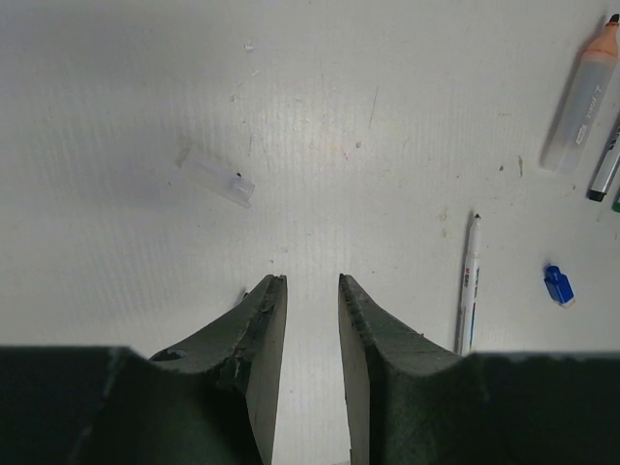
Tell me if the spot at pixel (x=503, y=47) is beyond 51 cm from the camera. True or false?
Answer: False.
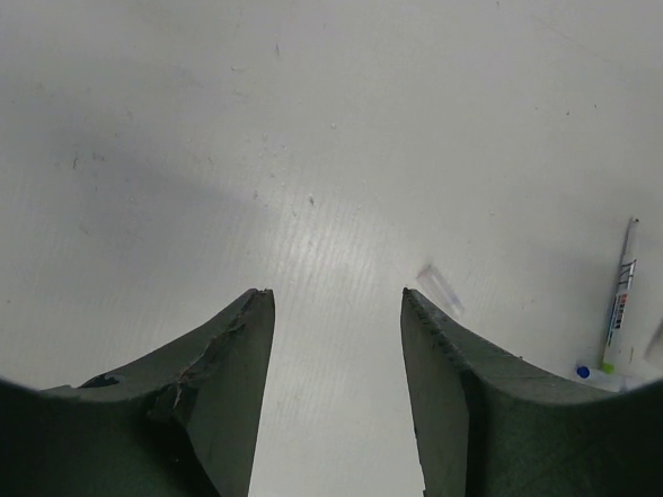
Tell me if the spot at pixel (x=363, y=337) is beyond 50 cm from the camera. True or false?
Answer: False.
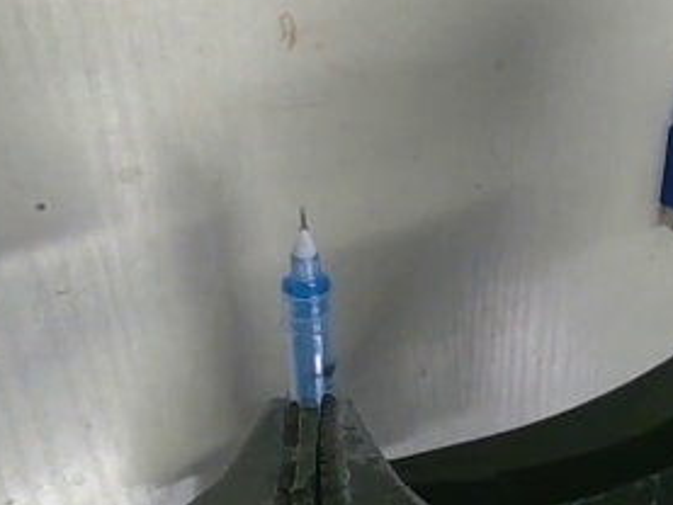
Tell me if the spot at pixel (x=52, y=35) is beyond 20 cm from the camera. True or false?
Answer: False.
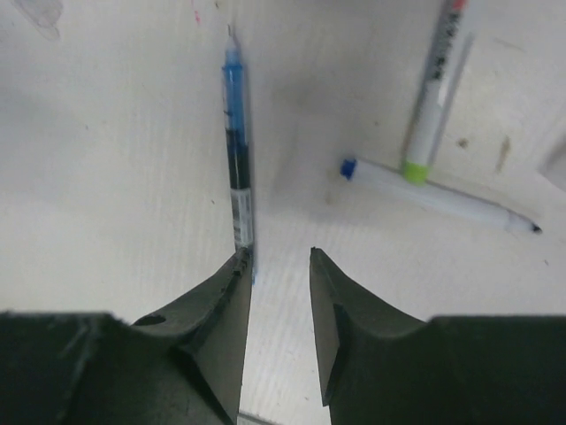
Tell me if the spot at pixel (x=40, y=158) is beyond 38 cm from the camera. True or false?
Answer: False.
